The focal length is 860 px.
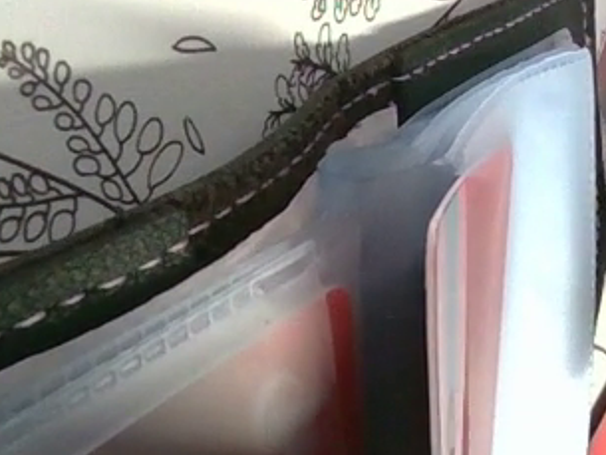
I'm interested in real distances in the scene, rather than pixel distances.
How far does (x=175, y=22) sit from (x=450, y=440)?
5.7 centimetres

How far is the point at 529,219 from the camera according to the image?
122mm

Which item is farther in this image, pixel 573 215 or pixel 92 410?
pixel 573 215

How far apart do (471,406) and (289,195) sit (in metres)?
0.044

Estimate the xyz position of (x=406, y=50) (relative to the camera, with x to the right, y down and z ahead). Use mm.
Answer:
(12, -21, 102)

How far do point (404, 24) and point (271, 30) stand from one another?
0.077ft

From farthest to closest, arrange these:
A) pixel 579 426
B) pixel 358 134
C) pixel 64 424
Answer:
pixel 579 426 → pixel 358 134 → pixel 64 424

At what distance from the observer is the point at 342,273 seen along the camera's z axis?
0.310 ft

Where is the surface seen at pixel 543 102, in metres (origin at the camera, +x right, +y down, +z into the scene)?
(0.034, -0.018, 0.119)

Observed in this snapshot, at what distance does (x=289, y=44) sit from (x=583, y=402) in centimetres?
9.1

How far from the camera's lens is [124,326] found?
0.240ft

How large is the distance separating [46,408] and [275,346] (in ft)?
0.083

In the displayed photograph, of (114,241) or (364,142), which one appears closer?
(114,241)

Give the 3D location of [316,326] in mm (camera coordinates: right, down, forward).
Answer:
(2, 11, 92)

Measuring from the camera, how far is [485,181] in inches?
4.20

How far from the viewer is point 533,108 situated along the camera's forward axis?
0.384ft

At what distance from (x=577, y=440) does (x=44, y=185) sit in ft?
0.364

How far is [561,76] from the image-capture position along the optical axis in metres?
0.122

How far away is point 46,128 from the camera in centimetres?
6.9

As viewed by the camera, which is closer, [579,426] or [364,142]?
[364,142]

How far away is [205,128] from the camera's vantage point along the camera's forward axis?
0.082m

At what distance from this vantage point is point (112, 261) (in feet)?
0.236

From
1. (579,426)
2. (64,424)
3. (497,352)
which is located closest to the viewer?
(64,424)
